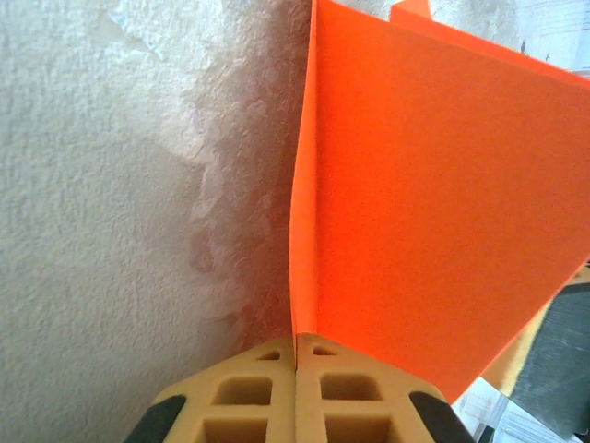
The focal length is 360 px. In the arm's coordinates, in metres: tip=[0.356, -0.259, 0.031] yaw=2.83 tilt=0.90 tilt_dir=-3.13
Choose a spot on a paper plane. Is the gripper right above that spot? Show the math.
Paper plane: at (433, 212)
Spot straight below the gripper: (258, 333)
Gap right in the picture ≈ 0.030 m
Gap up in the picture ≈ 0.035 m
Picture right, in the arm's axes = (cos(yaw), sin(yaw)) = (cos(2.83), sin(2.83)) = (-0.952, 0.307)
Picture up, in the arm's axes = (-sin(yaw), cos(yaw)) = (-0.307, -0.952)
Move = gap right · picture right + gap up · picture up = 0.030 · (-0.952, 0.307) + 0.035 · (-0.307, -0.952) = (-0.039, -0.024) m
Goal = tip + move = (0.356, -0.259) + (-0.039, -0.024) = (0.317, -0.283) m
Length of the move = √((-0.039)² + (-0.024)²) = 0.046 m
Lined up (within 0.02 m)? 0.046 ≥ 0.02, so no
